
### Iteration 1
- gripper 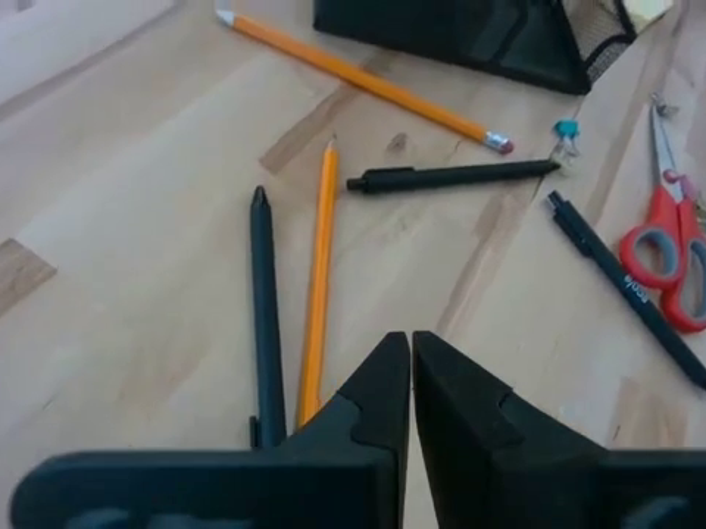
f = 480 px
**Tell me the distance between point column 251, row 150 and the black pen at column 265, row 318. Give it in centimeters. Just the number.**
8.8


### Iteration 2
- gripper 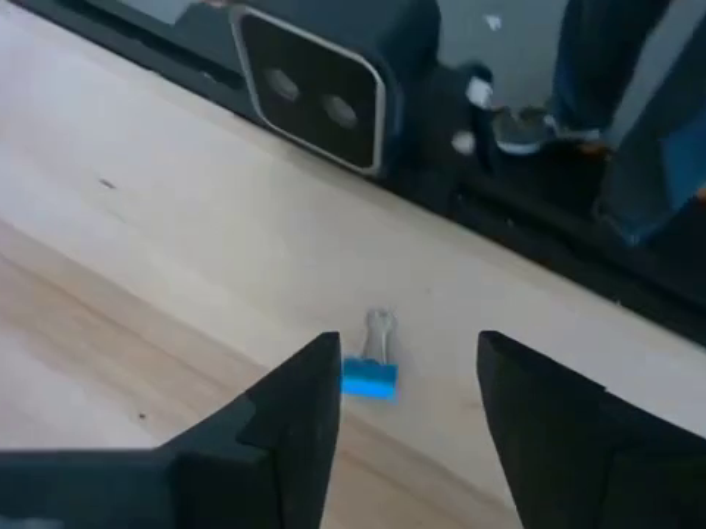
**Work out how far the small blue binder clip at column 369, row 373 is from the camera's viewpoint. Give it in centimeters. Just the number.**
12.7

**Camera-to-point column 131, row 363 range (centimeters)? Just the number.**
13.4

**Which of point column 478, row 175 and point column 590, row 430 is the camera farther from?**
point column 478, row 175


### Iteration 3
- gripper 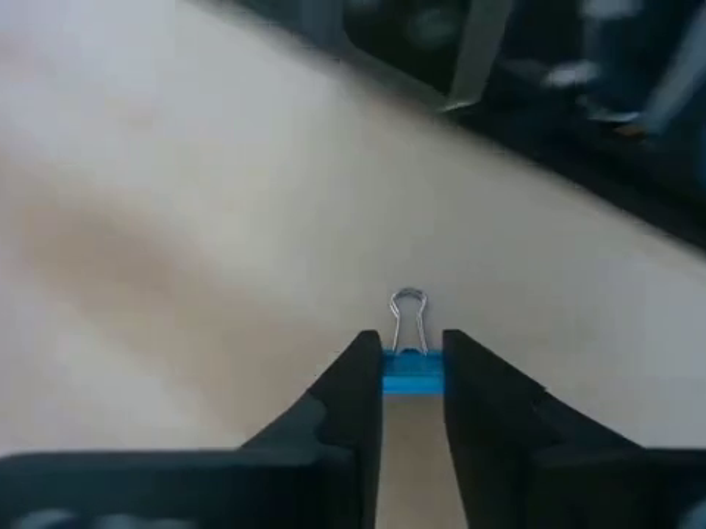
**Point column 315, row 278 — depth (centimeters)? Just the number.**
12.0


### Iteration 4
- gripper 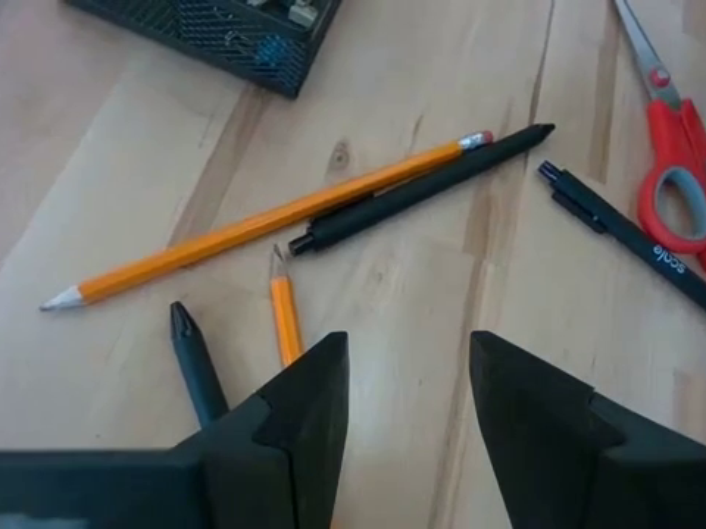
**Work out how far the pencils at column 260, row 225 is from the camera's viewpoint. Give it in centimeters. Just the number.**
17.5

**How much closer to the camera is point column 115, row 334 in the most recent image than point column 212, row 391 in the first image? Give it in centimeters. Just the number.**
2.5

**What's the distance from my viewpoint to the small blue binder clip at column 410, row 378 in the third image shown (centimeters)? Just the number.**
9.8

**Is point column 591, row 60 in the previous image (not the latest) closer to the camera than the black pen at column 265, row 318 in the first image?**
Yep.

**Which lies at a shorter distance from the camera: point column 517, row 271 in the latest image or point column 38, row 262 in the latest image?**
point column 38, row 262 in the latest image

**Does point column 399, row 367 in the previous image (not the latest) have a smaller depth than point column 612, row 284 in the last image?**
Yep.

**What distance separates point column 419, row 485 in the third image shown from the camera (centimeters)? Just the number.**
10.4

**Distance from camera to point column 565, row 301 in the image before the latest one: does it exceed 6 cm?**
Yep.

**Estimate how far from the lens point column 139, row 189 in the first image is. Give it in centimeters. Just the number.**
20.8

